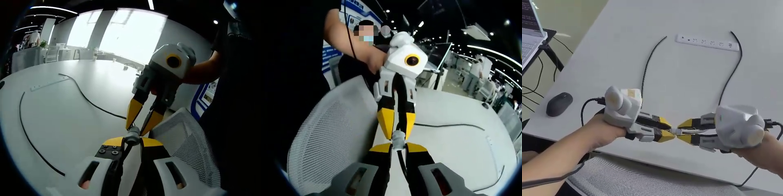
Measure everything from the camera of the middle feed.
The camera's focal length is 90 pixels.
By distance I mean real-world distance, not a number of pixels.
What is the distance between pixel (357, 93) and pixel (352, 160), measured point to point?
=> My estimate is 0.220m.
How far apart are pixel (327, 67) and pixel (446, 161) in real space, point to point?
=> Approximately 1.954m.
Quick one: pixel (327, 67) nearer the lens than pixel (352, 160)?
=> No
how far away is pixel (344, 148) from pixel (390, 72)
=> I'd say 0.222m.
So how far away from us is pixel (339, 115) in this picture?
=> Around 0.201m.
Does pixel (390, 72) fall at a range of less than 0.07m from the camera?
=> No
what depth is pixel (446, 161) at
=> Maybe 0.191m.
